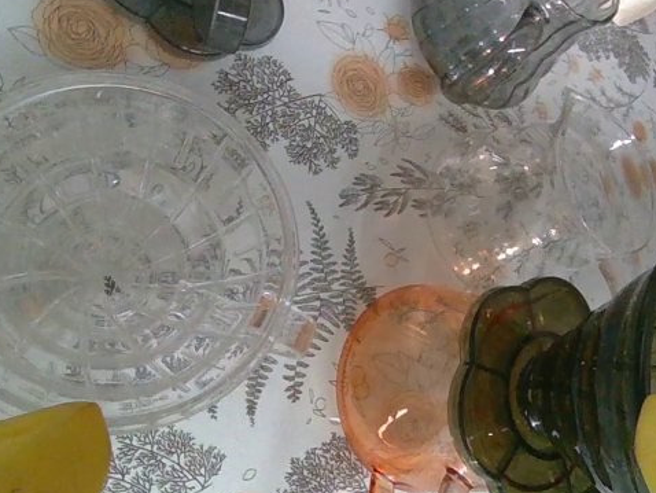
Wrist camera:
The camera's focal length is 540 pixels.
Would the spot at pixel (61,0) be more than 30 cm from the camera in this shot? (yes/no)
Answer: no
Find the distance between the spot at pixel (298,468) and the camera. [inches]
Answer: 10.1 in
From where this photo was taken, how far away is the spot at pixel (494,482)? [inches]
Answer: 7.4 in
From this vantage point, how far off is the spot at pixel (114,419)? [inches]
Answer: 8.7 in
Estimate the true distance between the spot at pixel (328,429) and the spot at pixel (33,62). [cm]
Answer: 21.3 cm
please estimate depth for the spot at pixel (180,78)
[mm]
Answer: 262 mm
